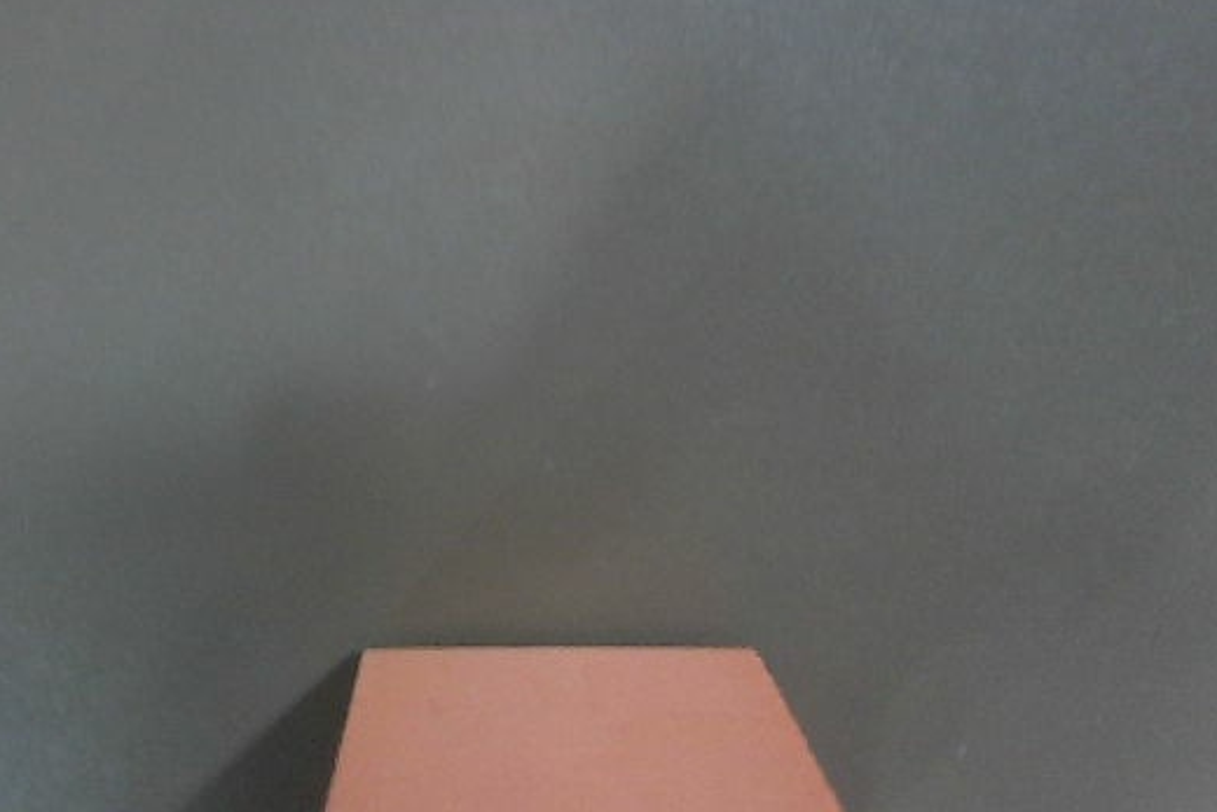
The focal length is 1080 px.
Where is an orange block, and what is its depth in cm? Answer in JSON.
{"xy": [497, 766], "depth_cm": 14.1}
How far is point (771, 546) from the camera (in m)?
0.167
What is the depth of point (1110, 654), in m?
0.169
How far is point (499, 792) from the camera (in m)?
0.136
